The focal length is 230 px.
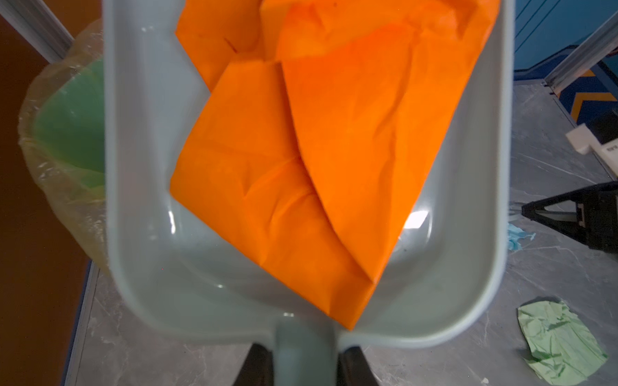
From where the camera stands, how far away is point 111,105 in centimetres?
7.8

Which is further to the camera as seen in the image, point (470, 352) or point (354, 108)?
point (470, 352)

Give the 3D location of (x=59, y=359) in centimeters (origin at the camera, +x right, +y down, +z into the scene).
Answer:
(-38.9, 24.2, 35.8)

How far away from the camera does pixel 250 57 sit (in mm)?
79

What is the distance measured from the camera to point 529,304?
432 mm

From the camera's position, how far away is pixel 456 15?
6.4 cm

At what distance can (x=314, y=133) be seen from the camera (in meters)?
0.07

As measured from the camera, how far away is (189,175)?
0.09 metres

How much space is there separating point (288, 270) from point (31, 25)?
0.59m

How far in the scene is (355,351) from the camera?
0.07m

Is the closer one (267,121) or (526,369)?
(267,121)

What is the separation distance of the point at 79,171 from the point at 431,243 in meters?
0.27

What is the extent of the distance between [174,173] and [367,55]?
78 millimetres

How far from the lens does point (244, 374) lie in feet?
0.21

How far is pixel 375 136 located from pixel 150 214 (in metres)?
0.09

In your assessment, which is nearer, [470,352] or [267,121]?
[267,121]

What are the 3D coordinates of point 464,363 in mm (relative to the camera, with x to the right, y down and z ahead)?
(258, 264, 396)

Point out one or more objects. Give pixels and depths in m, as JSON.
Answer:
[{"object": "pale dustpan", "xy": [143, 164], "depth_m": 0.087}, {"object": "large creased orange sheet", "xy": [322, 146], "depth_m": 0.069}]
